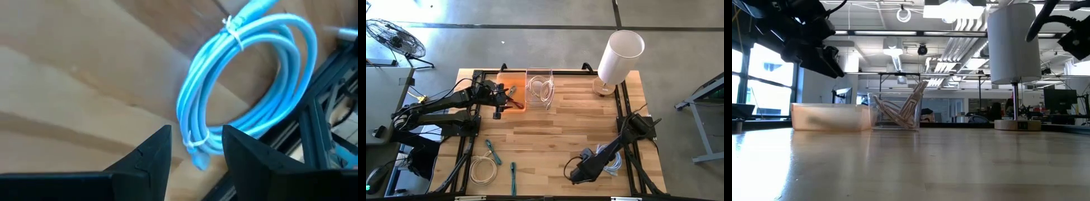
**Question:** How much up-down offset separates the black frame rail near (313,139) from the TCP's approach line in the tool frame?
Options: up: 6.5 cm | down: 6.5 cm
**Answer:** down: 6.5 cm

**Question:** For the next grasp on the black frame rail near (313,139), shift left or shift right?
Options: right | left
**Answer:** right

